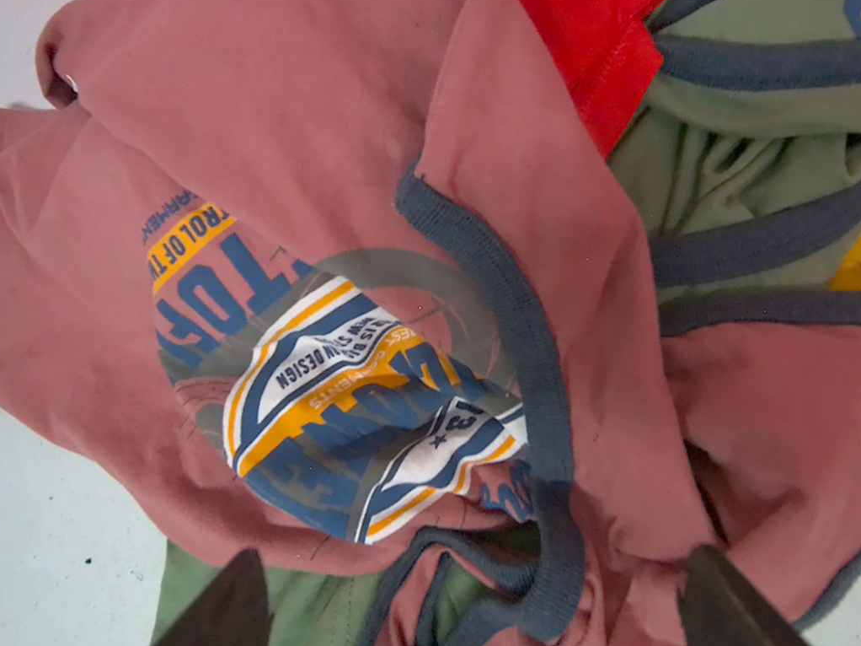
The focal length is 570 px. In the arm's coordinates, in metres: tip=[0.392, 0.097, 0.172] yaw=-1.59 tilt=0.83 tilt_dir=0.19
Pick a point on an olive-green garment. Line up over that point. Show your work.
Olive-green garment: at (760, 136)
Going straight down, the gripper lands at: (534, 519)
Error right in the picture ~ 0.088 m
Error up in the picture ~ 0.118 m
Picture right, in the arm's axes = (cos(yaw), sin(yaw)) = (cos(-1.59), sin(-1.59)) = (-0.019, -1.000)
Picture up, in the arm's axes = (-sin(yaw), cos(yaw)) = (1.000, -0.019)
Move = error right * picture right + error up * picture up = 0.088 * (-0.019, -1.000) + 0.118 * (1.000, -0.019) = (0.116, -0.090) m
New position = tip + move = (0.392, 0.097) + (0.116, -0.090) = (0.508, 0.007) m
Length of the move = sqrt(0.116**2 + (-0.090)**2) = 0.147 m
Lined up before moving (within 0.02 m)? 0.147 >= 0.02, so no
